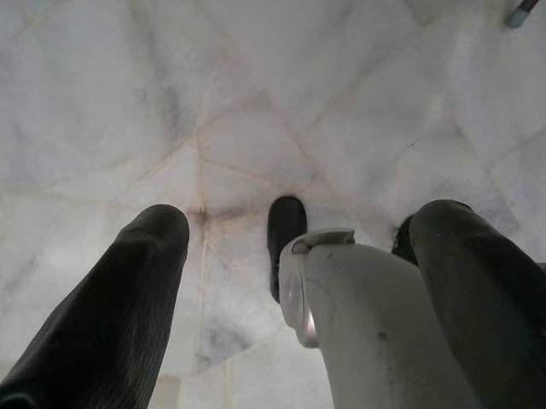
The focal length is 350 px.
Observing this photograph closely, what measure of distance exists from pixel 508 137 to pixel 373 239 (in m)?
0.30

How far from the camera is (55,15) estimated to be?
0.56 metres

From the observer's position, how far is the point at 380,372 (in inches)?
4.62

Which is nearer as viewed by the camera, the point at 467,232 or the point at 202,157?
the point at 467,232

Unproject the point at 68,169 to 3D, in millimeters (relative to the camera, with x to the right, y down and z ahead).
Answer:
(-350, -59, 584)

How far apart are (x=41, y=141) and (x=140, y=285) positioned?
0.64 meters

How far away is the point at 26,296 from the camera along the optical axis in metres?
0.61

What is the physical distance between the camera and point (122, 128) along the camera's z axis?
1.897 feet

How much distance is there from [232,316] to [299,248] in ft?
1.17

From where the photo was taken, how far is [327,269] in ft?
0.70

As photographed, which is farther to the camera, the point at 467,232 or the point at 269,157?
the point at 269,157

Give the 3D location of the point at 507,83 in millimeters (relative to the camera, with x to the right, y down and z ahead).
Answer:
(398, -207, 594)

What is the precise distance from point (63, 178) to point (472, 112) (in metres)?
0.71

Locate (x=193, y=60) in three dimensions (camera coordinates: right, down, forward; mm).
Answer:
(-136, -236, 568)

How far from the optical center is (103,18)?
559 mm

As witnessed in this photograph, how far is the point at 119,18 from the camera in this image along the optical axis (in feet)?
1.84

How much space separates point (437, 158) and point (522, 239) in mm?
218

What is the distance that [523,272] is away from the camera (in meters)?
0.07

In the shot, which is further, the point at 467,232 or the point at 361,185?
the point at 361,185

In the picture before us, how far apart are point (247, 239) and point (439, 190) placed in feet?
1.13

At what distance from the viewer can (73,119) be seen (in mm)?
576
